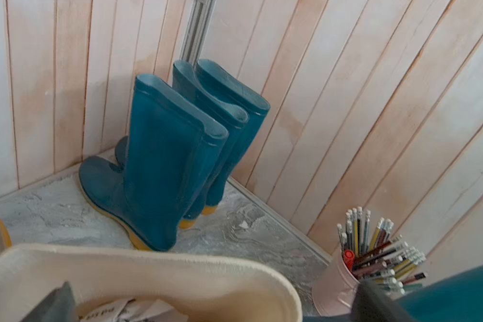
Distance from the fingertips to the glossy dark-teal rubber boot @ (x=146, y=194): 0.438 m.
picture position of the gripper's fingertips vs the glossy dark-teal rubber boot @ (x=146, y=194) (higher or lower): Lower.
